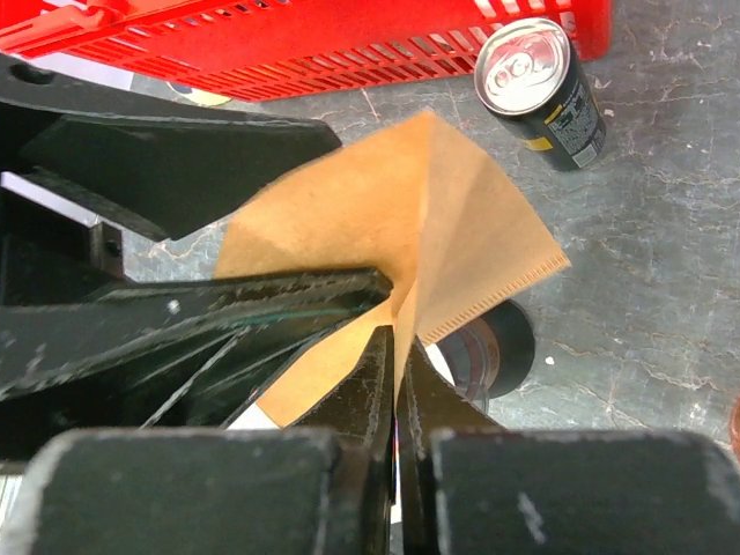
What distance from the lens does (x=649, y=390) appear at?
36.3cm

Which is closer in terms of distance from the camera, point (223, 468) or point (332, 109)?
point (223, 468)

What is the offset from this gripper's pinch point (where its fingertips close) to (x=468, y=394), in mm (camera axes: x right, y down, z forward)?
(51, 51, 141)

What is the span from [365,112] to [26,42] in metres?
0.272

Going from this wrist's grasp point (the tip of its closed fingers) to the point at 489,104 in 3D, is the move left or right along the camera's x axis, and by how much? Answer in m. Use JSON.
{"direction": "right", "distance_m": 0.061}

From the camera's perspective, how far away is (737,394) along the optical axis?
1.095 feet

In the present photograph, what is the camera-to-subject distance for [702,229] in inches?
13.64

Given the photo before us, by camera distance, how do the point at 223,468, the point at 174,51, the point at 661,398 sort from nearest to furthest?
the point at 223,468 < the point at 661,398 < the point at 174,51

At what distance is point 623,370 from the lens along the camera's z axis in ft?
1.223

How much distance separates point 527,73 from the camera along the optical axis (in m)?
0.269

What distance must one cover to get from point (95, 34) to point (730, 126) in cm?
43.6

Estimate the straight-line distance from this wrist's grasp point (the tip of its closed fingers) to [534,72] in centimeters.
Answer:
19.5

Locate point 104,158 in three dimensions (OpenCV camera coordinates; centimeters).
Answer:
(-7.2, -3.2, 13.9)

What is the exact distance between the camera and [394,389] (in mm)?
98

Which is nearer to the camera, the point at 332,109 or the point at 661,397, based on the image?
the point at 661,397

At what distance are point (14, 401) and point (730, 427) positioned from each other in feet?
1.339

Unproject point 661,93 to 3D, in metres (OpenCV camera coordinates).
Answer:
(0.221, -0.139, 0.360)

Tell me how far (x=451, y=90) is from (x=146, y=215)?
35.4 centimetres

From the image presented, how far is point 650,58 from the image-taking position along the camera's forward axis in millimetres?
365

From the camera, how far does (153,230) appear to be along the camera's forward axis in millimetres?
170

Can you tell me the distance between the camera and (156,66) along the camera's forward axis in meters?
0.434

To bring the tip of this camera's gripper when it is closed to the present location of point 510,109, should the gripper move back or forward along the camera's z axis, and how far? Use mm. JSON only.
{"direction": "forward", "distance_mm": 127}

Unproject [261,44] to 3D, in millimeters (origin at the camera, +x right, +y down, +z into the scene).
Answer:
(-80, -173, 375)

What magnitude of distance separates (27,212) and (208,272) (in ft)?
1.530

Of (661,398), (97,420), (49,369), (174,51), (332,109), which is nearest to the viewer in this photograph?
(49,369)

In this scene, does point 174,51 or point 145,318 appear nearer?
point 145,318

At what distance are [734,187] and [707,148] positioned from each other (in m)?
0.035
